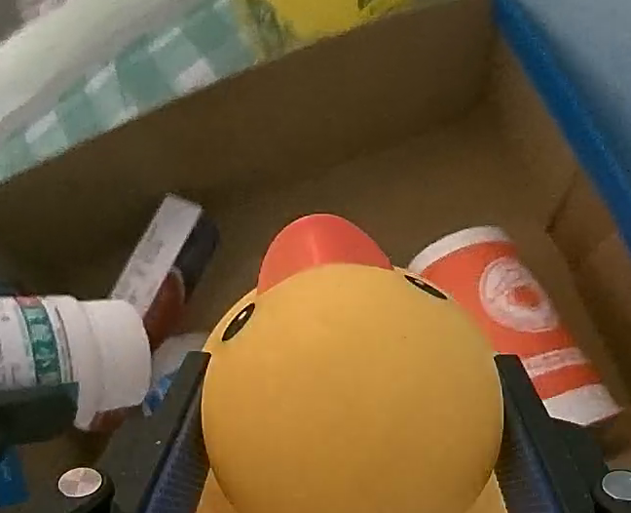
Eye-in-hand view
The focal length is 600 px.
Identify the one closer to the camera: the point at [439, 461] or the point at [438, 214].
1) the point at [439, 461] 2) the point at [438, 214]
Answer: 1) the point at [439, 461]
Give me the range from the camera to the point at [217, 57].
1) 15.3 inches 2) 9.9 inches
Answer: 1) 15.3 inches
If I drew a straight line from the point at [438, 214] to the point at [433, 26], how long would it be?
1) 7.9 inches 2) 3.8 inches 3) 16.1 inches
Answer: 2) 3.8 inches
How far from the point at [217, 57] is the point at [439, 461]?
1) 66.1 inches 2) 30.3 inches 3) 13.9 inches
Answer: 3) 13.9 inches
The point at [40, 257] or the point at [479, 23], farther from camera?
1) the point at [479, 23] 2) the point at [40, 257]
Answer: 2) the point at [40, 257]
